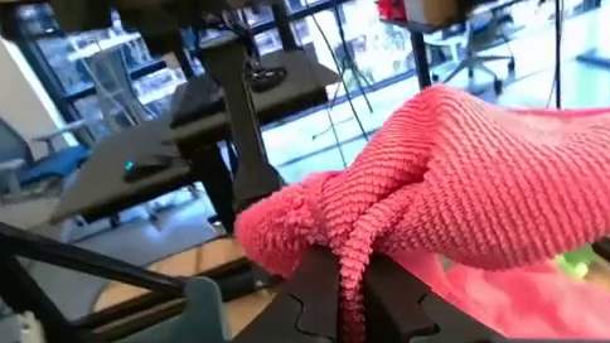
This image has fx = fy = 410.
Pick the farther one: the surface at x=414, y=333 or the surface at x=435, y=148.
Measured from the camera, the farther of the surface at x=414, y=333 and the surface at x=435, y=148 is the surface at x=435, y=148.

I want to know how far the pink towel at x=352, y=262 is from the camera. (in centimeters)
Relative to the camera, the pink towel at x=352, y=262 sits at a depth of 8.7 cm.

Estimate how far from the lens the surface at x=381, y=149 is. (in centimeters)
The distance from the camera to the surface at x=381, y=149 is 9.6 cm.

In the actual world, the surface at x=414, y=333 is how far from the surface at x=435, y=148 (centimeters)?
In the real scene, the surface at x=414, y=333 and the surface at x=435, y=148 are separated by 4.6 cm, point to point.

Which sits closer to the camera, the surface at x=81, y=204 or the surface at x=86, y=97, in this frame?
Checking the surface at x=81, y=204 against the surface at x=86, y=97, the one with less depth is the surface at x=81, y=204.

